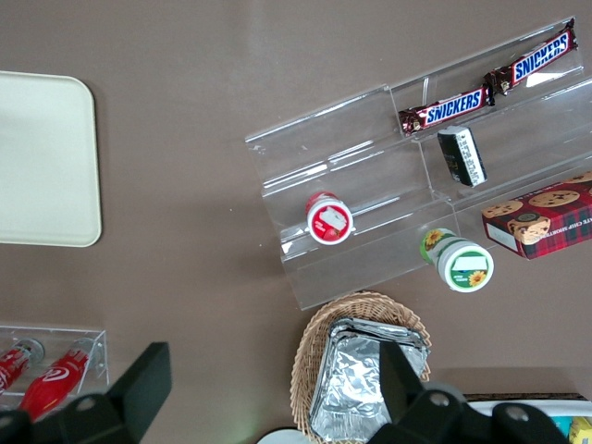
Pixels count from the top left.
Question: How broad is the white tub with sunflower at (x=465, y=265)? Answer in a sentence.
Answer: The breadth of the white tub with sunflower at (x=465, y=265) is about 4.7 cm.

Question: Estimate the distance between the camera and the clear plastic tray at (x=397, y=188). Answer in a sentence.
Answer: The image puts the clear plastic tray at (x=397, y=188) at a depth of 57.7 cm.

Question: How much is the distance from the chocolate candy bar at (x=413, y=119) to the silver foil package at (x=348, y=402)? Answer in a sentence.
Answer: A string stretched from the chocolate candy bar at (x=413, y=119) to the silver foil package at (x=348, y=402) would measure 43.0 cm.

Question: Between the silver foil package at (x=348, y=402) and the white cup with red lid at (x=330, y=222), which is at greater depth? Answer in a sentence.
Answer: Seen from the camera, of the silver foil package at (x=348, y=402) and the white cup with red lid at (x=330, y=222) the further one is the silver foil package.

